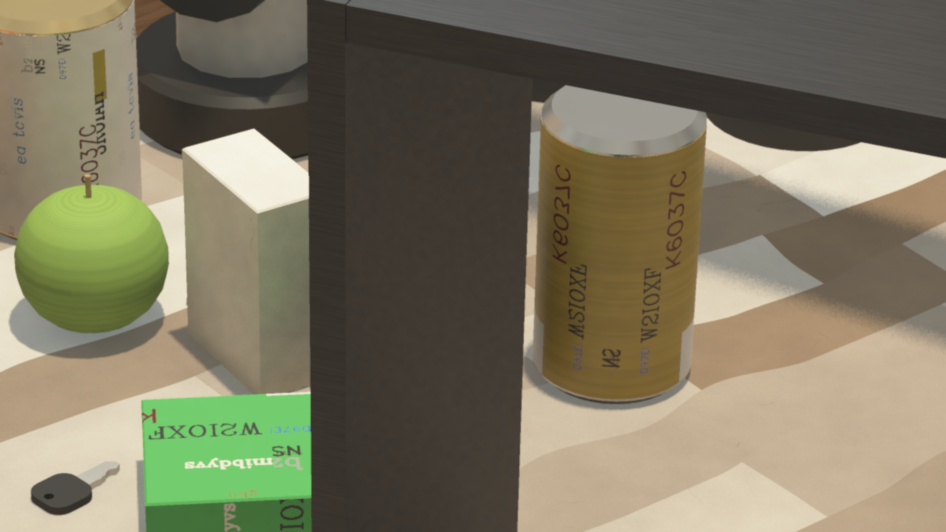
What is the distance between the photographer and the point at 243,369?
124.8 centimetres

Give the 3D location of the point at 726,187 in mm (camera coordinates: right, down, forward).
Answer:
(117, -36, 1407)

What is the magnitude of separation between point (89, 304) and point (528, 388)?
18.4cm

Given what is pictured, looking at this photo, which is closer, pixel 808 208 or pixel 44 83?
pixel 44 83

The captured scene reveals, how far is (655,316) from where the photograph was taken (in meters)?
1.22

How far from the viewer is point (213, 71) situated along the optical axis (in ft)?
4.65

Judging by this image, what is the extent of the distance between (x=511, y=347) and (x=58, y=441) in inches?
10.45

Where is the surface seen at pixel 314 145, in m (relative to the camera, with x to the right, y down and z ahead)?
(-0.044, -0.033, 0.840)

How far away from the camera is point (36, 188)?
1329mm

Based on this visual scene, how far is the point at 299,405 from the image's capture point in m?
1.19

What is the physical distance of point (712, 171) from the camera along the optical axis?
55.89 inches

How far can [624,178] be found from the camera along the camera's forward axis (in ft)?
3.90

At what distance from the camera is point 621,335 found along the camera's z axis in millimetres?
1225

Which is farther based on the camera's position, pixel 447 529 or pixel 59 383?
pixel 59 383

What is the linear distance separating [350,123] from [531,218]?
0.55 metres

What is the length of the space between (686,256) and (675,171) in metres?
0.04

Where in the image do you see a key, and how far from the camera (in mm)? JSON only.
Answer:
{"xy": [70, 488], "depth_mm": 1180}

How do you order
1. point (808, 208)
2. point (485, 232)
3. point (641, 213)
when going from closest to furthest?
point (485, 232) < point (641, 213) < point (808, 208)

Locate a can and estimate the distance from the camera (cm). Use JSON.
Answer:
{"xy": [616, 244], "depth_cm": 120.3}
